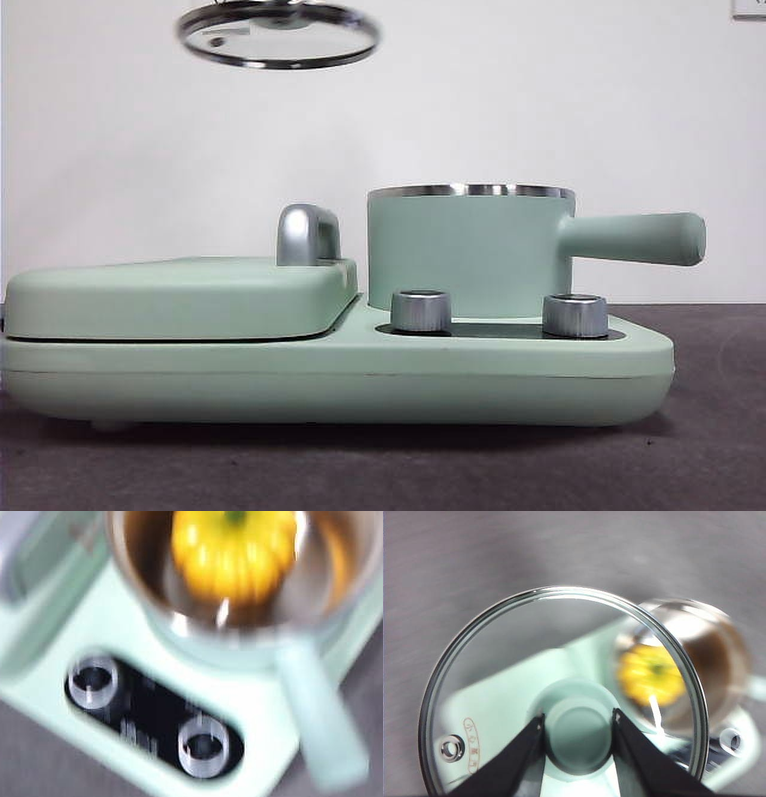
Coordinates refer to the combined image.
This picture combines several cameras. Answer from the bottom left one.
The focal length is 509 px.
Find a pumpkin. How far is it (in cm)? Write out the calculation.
Pixel: (235, 531)
Endpoints: (172, 535), (295, 540)
Size in pixels = √((295 − 172)² + (540 − 535)²) = 123 px
True size ≈ 7.5 cm
Depth = focal length × true size / size in pixels = 509 × 7.5 / 123 = 31.0 cm
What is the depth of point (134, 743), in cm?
34.2
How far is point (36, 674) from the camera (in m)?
0.353
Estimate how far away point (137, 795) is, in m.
0.393
